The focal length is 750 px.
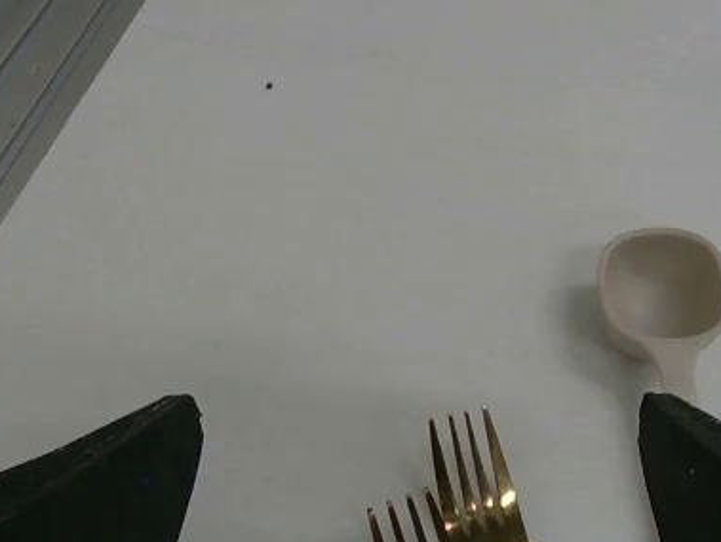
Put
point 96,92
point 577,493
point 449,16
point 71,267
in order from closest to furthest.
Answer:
1. point 577,493
2. point 71,267
3. point 96,92
4. point 449,16

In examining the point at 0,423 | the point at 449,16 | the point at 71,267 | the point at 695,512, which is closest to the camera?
the point at 695,512

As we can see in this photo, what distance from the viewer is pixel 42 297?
0.288m

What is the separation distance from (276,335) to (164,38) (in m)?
0.191

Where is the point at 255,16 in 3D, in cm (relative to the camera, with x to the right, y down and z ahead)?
(-5.2, -12.9, 39.7)

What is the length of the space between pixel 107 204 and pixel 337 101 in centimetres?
11.1

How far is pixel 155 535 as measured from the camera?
0.430ft

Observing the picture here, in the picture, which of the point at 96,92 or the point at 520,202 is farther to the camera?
the point at 96,92

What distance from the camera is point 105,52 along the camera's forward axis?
40.6 centimetres

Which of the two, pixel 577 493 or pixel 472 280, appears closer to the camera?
pixel 577 493

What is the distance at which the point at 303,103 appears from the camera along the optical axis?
35.2cm

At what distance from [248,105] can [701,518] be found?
28.8cm

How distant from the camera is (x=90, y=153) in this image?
33.7 cm

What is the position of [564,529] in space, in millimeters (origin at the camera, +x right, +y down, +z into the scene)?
(63, 80, 219)

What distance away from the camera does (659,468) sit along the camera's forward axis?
0.130m

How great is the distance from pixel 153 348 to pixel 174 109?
0.130m

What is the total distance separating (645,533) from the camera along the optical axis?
0.216 meters

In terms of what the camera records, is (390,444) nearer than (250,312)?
Yes

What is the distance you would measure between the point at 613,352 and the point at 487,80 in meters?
0.158

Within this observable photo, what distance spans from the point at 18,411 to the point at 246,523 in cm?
8.9

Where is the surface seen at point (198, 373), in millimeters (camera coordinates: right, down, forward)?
(-55, 36, 263)

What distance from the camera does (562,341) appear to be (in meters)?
0.262

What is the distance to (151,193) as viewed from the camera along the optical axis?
32.0 cm
